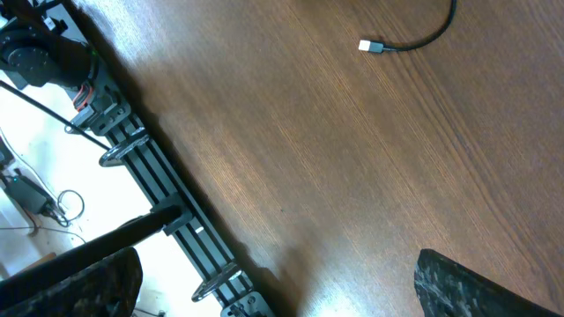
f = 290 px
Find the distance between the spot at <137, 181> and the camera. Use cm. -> It's 40.9cm away.
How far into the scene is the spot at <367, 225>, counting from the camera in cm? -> Approximately 39.7cm.
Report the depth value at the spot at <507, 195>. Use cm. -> About 37.4cm.
